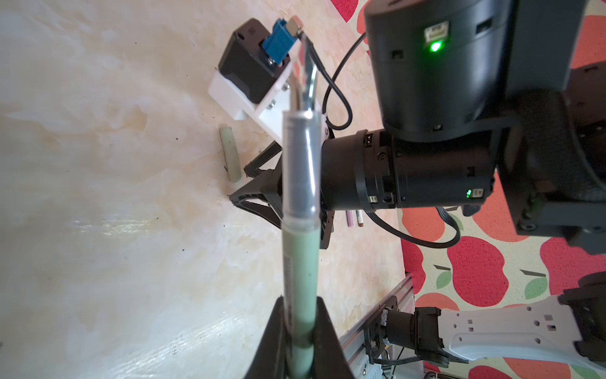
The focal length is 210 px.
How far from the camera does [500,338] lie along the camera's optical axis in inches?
11.95

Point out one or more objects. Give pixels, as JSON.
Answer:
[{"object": "green barrel", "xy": [300, 262]}, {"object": "brown-ended pen", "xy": [360, 217]}]

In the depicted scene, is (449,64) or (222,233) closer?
(449,64)

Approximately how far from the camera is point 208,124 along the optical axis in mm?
229

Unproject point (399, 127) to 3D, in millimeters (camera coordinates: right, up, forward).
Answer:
(54, 29, 113)

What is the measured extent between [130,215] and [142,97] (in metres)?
0.095

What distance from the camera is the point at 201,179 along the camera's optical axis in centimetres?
21.4

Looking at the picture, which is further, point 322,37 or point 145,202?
point 322,37

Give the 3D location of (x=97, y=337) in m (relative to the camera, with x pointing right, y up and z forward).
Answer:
(-0.135, -0.096, 0.142)

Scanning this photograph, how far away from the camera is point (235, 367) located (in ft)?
0.695

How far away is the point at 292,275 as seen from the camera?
0.063m

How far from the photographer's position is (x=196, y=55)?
23.0 centimetres

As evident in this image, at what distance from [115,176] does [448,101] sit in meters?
0.219

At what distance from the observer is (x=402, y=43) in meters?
0.084

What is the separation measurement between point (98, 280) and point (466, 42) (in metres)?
0.238

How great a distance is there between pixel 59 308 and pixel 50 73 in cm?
14.4

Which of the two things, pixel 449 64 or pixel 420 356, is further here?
pixel 420 356

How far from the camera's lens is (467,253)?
64.7cm
